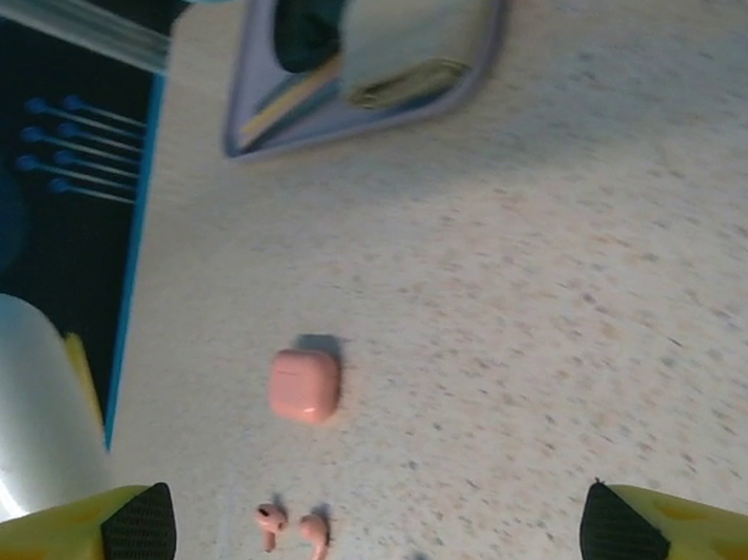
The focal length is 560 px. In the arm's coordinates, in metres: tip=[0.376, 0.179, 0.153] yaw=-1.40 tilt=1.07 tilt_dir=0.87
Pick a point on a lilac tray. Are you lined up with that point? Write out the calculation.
Lilac tray: pixel (334, 119)
Spot straight below the gripper: (710, 484)
Error right in the image ≈ -0.194 m
Error up in the image ≈ 0.234 m
Image right, in the arm's axes = (cos(yaw), sin(yaw)) = (cos(-1.40), sin(-1.40)) = (0.170, -0.985)
Image up, in the arm's axes = (-sin(yaw), cos(yaw)) = (0.985, 0.170)
Move = error right × image right + error up × image up = -0.194 × (0.170, -0.985) + 0.234 × (0.985, 0.170) = (0.198, 0.231) m
New position = tip + move = (0.376, 0.179) + (0.198, 0.231) = (0.574, 0.410) m
Distance to move = √(0.198² + 0.231²) = 0.304 m
Lined up (within 0.02 m)? 0.304 ≥ 0.02, so no
